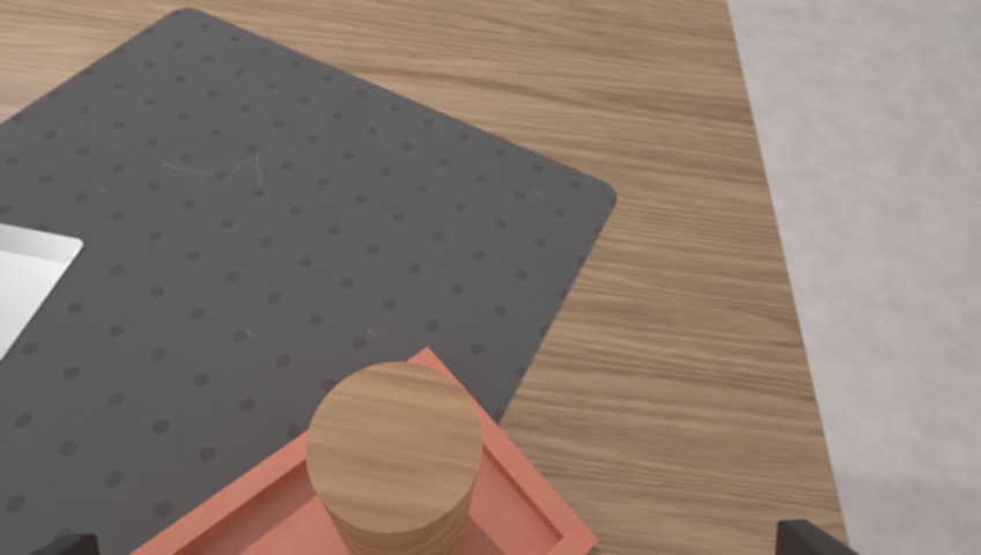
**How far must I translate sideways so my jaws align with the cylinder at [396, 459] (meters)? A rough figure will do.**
0.01 to the left

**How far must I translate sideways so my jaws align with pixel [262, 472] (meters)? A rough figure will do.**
0.06 to the left

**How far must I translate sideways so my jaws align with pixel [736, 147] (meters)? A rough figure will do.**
0.13 to the right

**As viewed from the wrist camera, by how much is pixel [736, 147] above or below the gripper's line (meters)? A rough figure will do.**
0.06 up

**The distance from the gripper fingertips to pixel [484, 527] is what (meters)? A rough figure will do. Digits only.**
0.11

